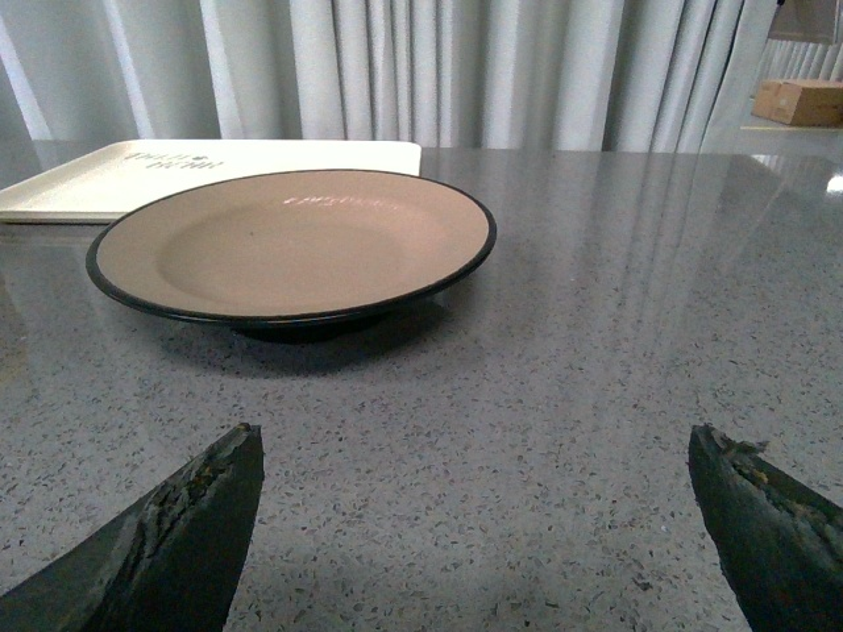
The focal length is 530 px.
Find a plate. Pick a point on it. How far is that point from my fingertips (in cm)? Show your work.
Where the fingertips would meet: at (463, 440), depth ≈ 10.0 cm
Plate: at (299, 249), depth ≈ 35.1 cm
Forward = object depth - fingertip depth = 35.1 - 10.0 = 25.1 cm
Right of the fingertips ≈ -9.0 cm
Down from the fingertips ≈ -7.1 cm
Straight-line distance = √(forward² + right² + down²) = √(25.1² + (-9.0)² + (-7.1)²) = 27.6 cm
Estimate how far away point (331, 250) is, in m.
0.351
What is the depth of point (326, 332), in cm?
29.4
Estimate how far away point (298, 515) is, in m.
0.188
